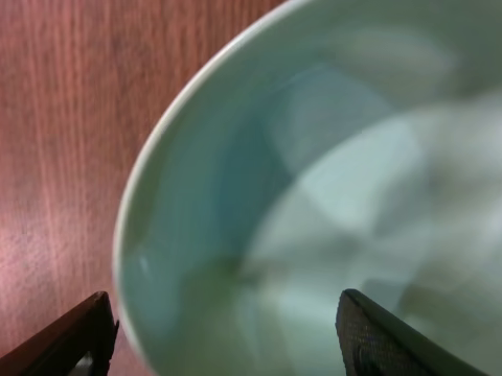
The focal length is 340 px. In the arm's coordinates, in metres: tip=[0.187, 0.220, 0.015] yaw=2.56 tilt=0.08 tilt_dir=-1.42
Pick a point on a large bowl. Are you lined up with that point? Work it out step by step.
Large bowl: at (349, 166)
Spot straight below the gripper: (229, 272)
Error right in the picture ≈ 0.036 m
Error up in the picture ≈ 0.034 m
Picture right, in the arm's axes = (cos(yaw), sin(yaw)) = (cos(2.56), sin(2.56)) = (-0.836, 0.549)
Picture up, in the arm's axes = (-sin(yaw), cos(yaw)) = (-0.549, -0.836)
Move = error right × picture right + error up × picture up = 0.036 × (-0.836, 0.549) + 0.034 × (-0.549, -0.836) = (-0.049, -0.009) m
New position = tip + move = (0.187, 0.220) + (-0.049, -0.009) = (0.138, 0.211) m
Length of the move = √((-0.049)² + (-0.009)²) = 0.050 m
Lined up (within 0.02 m)? 0.050 ≥ 0.02, so no
